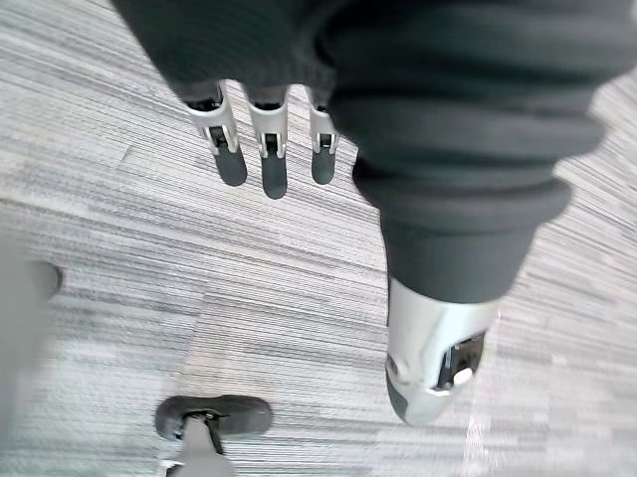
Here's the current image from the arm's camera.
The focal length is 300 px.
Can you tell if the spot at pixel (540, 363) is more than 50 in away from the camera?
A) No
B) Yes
A)
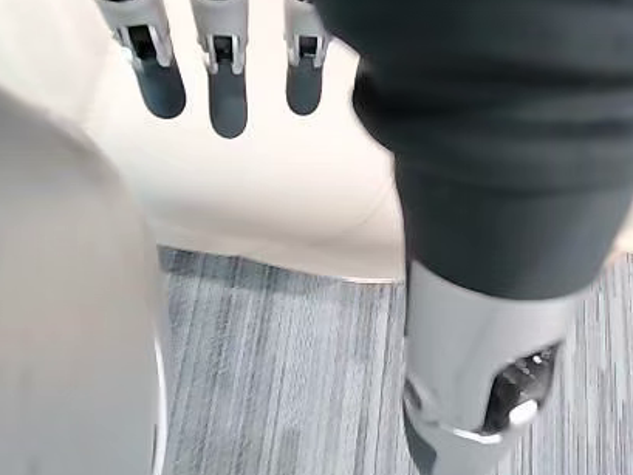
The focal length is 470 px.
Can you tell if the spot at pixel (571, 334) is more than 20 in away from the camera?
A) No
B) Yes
B)
